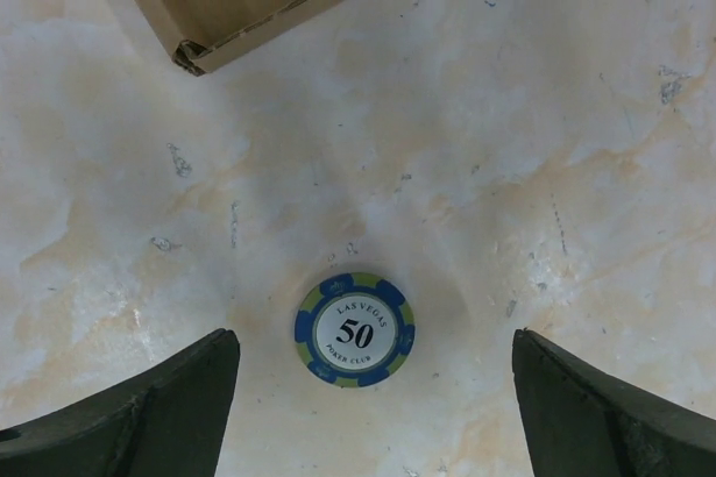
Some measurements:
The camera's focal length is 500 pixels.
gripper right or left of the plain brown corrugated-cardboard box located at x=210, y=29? right
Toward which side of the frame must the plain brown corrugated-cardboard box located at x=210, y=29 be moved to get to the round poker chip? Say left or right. right
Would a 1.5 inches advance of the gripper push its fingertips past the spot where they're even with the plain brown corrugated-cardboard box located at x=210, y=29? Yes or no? no
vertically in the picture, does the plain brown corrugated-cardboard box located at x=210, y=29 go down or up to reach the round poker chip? down
